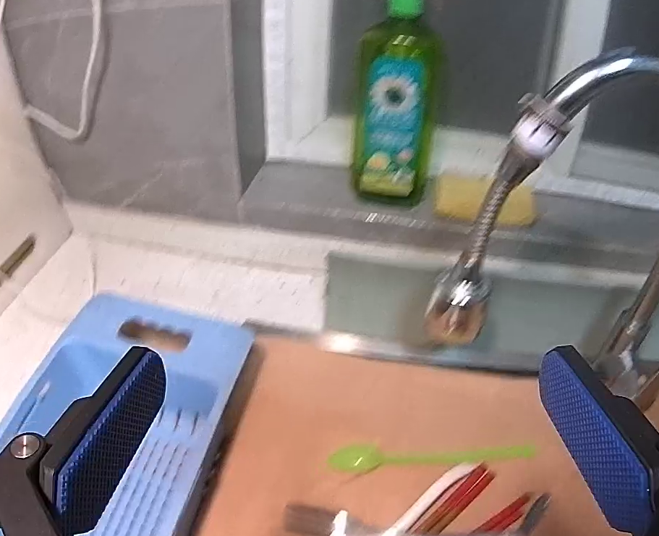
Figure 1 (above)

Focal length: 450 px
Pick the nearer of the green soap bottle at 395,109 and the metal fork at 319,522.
The metal fork is nearer.

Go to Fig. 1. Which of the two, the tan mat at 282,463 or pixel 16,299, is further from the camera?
Probably pixel 16,299.

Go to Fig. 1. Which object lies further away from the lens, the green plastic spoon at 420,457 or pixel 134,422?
It's the green plastic spoon at 420,457.

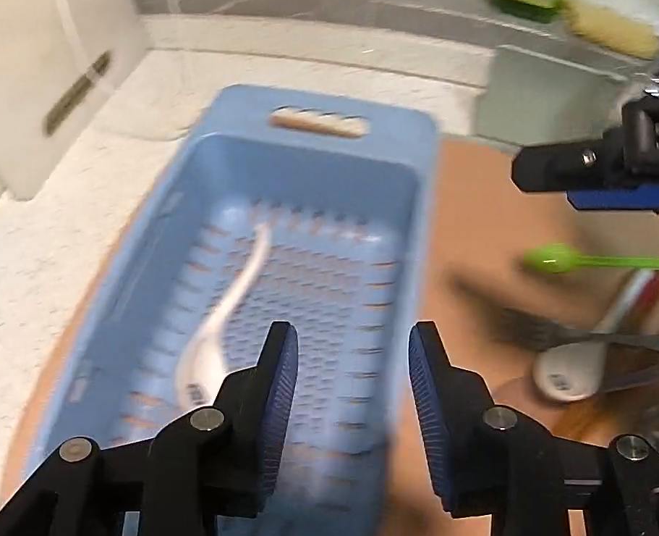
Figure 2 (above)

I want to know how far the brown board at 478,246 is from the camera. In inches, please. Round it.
About 13 in from the camera.

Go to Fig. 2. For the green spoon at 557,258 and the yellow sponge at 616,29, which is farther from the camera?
The yellow sponge, I'd say.

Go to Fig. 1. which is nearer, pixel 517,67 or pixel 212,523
Pixel 212,523 is in front.

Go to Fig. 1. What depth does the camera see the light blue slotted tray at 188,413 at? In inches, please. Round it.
Somewhere near 15 in.

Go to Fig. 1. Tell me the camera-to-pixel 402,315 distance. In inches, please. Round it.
Its depth is about 18 in.

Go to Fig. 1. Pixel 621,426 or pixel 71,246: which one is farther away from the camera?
That's pixel 71,246.

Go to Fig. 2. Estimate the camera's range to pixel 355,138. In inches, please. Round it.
That's 12 in.

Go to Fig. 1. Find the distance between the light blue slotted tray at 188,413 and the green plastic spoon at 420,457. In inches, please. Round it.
approx 8 in

